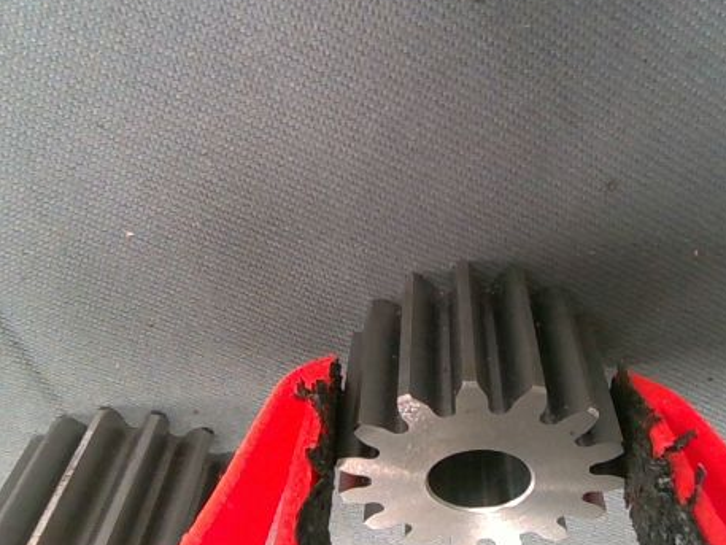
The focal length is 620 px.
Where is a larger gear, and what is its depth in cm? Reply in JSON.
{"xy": [480, 429], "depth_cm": 7.8}
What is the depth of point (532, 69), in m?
0.080
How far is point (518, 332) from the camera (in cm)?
8.4
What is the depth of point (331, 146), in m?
0.087
